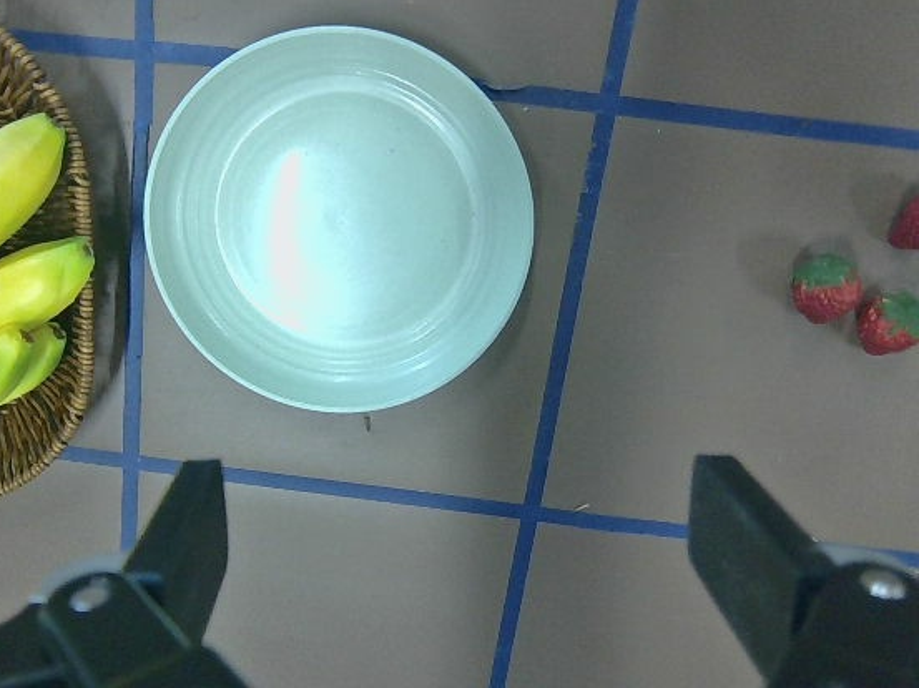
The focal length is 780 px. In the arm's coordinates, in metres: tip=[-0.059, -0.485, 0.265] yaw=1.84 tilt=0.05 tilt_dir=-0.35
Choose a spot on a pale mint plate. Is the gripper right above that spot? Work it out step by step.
Pale mint plate: at (341, 215)
Where the gripper would land: (446, 241)
Gap right in the image ≈ -0.055 m
Gap up in the image ≈ 0.014 m
Image right, in the arm's axes = (cos(yaw), sin(yaw)) = (cos(1.84), sin(1.84)) = (-0.266, 0.964)
Image up, in the arm's axes = (-sin(yaw), cos(yaw)) = (-0.964, -0.266)
Move = gap right × image right + gap up × image up = -0.055 × (-0.266, 0.964) + 0.014 × (-0.964, -0.266) = (0.001, -0.057) m
Target = tip + move = (-0.059, -0.485) + (0.001, -0.057) = (-0.058, -0.542) m
Length of the move = √(0.001² + (-0.057)²) = 0.057 m
Lined up (within 0.02 m)? 0.057 ≥ 0.02, so no
